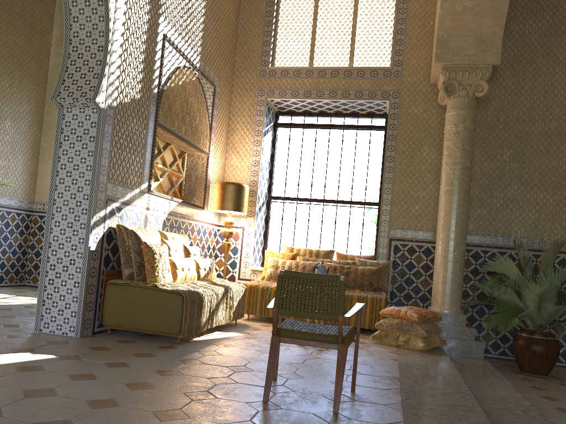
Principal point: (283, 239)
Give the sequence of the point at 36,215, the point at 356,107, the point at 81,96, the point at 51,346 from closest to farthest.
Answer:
the point at 51,346 → the point at 81,96 → the point at 356,107 → the point at 36,215

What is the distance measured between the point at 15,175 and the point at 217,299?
7312mm

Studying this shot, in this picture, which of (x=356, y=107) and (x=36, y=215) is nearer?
(x=356, y=107)

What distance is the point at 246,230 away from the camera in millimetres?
11319

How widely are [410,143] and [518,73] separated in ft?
8.52

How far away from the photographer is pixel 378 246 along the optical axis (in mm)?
10657

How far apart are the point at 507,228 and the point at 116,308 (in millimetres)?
7789

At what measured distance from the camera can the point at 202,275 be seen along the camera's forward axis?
851 centimetres

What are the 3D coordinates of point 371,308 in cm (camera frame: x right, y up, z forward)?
(168, -132, 930)

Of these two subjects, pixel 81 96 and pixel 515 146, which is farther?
pixel 515 146

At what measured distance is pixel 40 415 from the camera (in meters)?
3.60

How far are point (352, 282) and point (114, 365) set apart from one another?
5686mm

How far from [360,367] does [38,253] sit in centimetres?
961

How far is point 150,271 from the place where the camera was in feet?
22.6

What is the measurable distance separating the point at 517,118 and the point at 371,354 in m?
6.27

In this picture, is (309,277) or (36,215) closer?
(309,277)

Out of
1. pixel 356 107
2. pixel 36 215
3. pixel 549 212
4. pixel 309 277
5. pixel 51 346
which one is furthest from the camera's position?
pixel 36 215

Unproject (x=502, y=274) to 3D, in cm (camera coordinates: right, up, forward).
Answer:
(452, -72, 1009)

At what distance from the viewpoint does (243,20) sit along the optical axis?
11.6 meters

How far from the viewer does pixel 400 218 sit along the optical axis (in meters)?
10.6

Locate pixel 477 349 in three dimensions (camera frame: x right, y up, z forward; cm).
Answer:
(354, -200, 891)

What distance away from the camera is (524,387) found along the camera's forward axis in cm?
763

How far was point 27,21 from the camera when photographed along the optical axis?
1192cm
